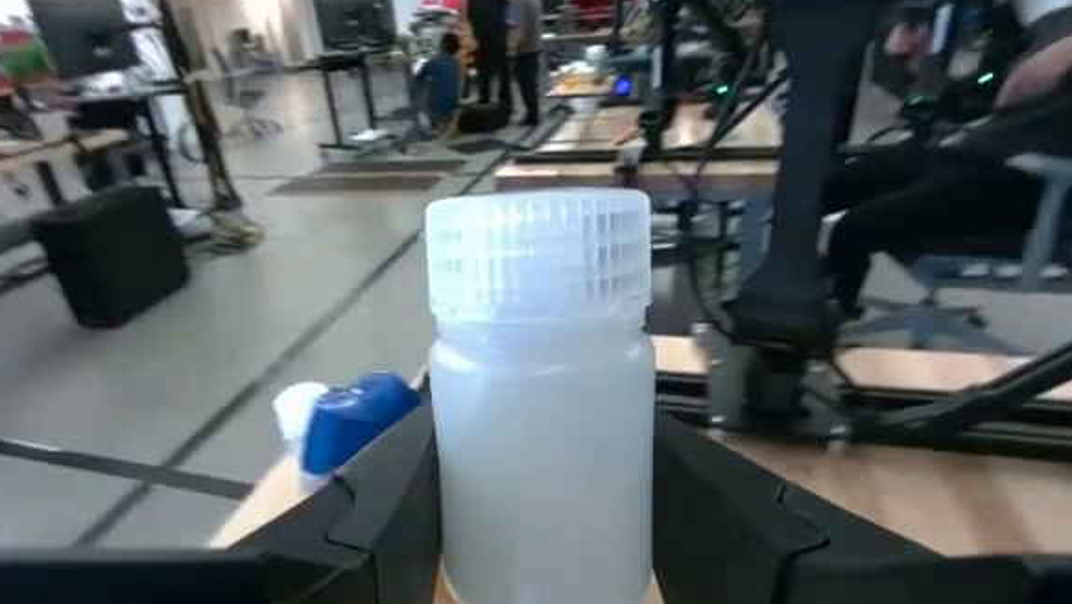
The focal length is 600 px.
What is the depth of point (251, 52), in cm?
554.8
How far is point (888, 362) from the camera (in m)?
0.652
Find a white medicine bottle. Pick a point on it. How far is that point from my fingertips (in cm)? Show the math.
Where the fingertips would meet: at (550, 434), depth ≈ 11.0 cm
White medicine bottle: at (541, 359), depth ≈ 8.4 cm
Forward = object depth - fingertip depth = 8.4 - 11.0 = -2.6 cm
Right of the fingertips ≈ -0.4 cm
Down from the fingertips ≈ -1.5 cm
Total distance = √(forward² + right² + down²) = √((-2.6)² + (-0.4)² + (-1.5)²) = 3.0 cm
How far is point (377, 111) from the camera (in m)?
5.717
